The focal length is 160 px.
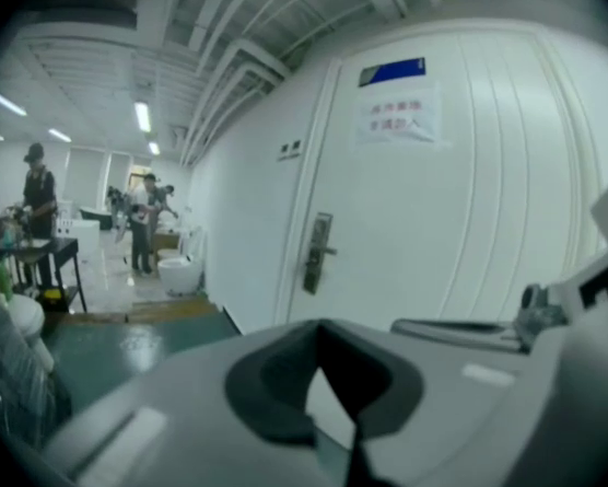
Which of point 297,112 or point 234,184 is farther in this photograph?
point 234,184

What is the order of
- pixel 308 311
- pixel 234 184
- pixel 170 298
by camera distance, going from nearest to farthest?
pixel 308 311
pixel 234 184
pixel 170 298

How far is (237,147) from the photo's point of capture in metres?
1.546

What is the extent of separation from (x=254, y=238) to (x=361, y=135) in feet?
2.923

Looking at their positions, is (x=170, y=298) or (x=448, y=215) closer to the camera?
(x=448, y=215)

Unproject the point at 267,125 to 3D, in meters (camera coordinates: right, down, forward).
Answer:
(-0.300, -0.920, 1.111)

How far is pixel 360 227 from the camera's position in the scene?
0.539 metres

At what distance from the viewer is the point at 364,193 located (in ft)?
1.728

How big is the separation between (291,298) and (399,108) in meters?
0.913

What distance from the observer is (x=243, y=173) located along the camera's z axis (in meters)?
1.348

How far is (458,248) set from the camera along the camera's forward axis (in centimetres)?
32.7

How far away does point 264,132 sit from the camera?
113.4cm

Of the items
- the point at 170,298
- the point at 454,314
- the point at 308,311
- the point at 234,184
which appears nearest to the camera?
the point at 454,314

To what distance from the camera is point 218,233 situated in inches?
70.01

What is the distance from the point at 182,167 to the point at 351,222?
20.242ft

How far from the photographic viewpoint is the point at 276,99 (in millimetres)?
1065

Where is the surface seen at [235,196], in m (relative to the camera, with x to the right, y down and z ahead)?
(-0.631, -0.428, 1.432)

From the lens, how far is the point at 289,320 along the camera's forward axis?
0.800m

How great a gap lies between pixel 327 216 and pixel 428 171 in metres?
0.384

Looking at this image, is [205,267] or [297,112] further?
[205,267]

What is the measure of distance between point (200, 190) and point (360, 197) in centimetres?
343.2

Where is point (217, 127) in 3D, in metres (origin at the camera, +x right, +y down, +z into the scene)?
(-1.312, -1.693, 1.990)

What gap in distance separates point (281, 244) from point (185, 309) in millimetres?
1673
